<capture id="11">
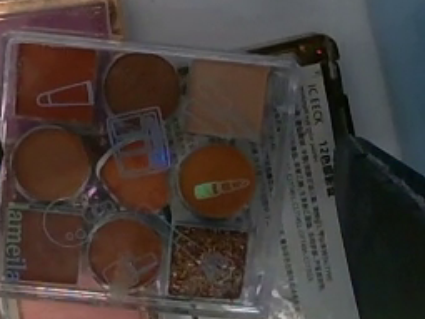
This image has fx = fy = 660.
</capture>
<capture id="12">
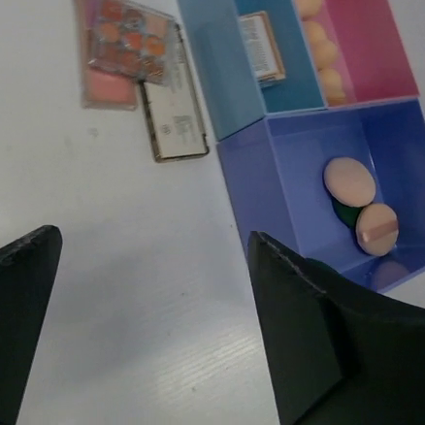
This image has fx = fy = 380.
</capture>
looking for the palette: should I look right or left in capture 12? left
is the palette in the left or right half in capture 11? left
